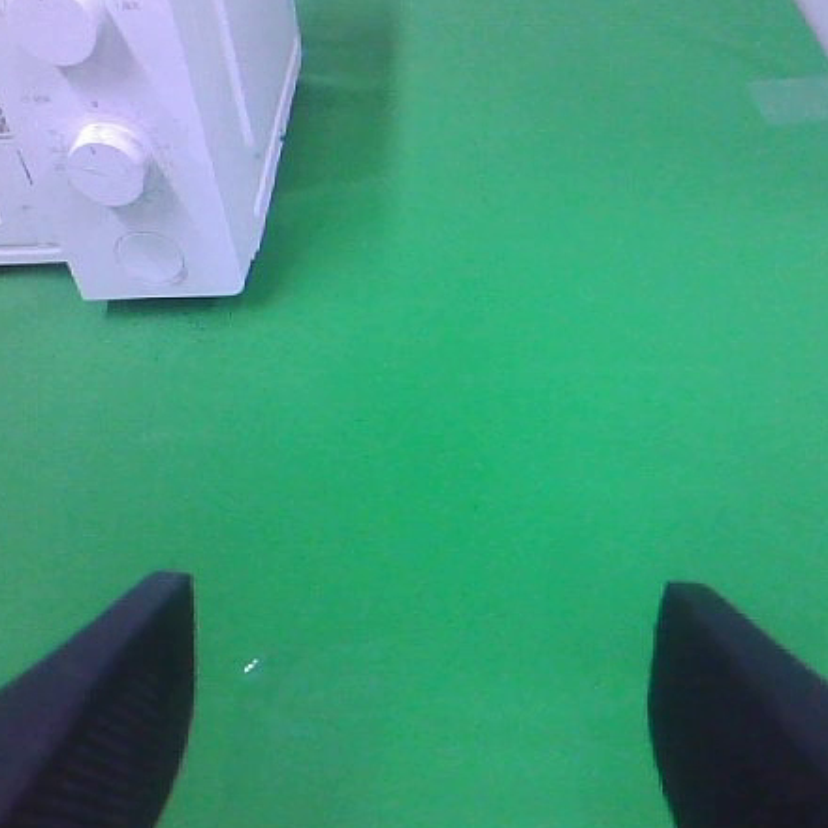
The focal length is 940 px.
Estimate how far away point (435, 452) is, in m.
0.456
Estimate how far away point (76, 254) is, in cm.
50.0
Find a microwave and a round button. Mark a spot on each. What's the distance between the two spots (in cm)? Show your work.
Microwave: at (96, 130), depth ≈ 44.2 cm
Round button: at (55, 17), depth ≈ 39.2 cm
Offset in the image plane ≈ 3.2 cm
Depth offset = 44.2 - 39.2 = 5.0 cm
Straight-line distance = √(offset in the image plane² + depth offset²) = √(3.2² + 5.0²) = 5.9 cm
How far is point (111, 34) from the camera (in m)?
0.414
